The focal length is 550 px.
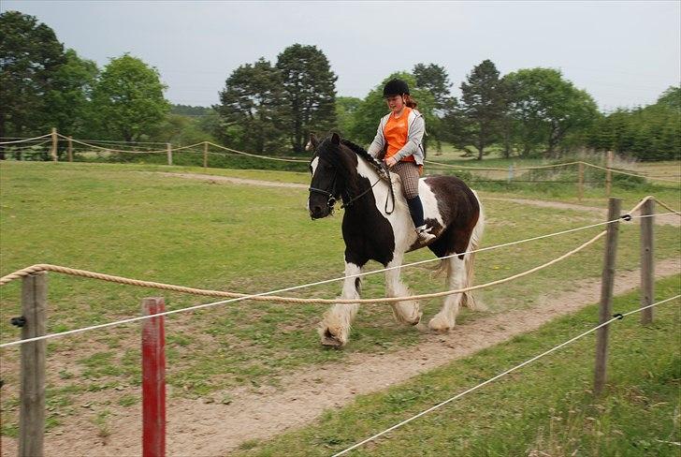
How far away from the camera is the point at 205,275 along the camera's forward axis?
8.26m

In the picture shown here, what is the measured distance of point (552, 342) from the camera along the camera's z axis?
5.92 meters

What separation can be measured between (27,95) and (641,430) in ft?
152

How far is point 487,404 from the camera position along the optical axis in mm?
4418

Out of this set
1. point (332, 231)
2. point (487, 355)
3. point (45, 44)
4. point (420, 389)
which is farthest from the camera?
point (45, 44)

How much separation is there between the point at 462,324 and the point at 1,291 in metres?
5.77

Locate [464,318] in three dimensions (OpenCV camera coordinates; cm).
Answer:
(158, 115, 695)

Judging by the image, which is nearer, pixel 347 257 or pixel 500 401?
pixel 500 401

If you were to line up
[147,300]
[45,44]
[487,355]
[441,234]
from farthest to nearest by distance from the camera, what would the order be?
[45,44]
[441,234]
[487,355]
[147,300]

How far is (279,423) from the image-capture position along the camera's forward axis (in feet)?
13.3

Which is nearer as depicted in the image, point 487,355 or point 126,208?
point 487,355

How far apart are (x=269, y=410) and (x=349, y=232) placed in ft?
7.24

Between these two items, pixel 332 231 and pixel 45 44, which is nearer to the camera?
pixel 332 231

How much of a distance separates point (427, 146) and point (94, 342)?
1831 inches

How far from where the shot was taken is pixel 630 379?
4.86 m

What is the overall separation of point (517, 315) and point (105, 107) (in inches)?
1899

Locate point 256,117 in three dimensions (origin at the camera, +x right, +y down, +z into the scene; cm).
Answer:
(-736, -974, 4794)

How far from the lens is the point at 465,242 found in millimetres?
6906

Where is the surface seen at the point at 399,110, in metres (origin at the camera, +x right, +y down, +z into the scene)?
(0.67, -1.33, 6.15)

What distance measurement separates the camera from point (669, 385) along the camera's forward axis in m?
4.87

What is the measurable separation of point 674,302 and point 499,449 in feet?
17.6

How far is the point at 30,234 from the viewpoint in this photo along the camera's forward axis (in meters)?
10.0

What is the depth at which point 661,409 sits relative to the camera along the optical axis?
14.3ft
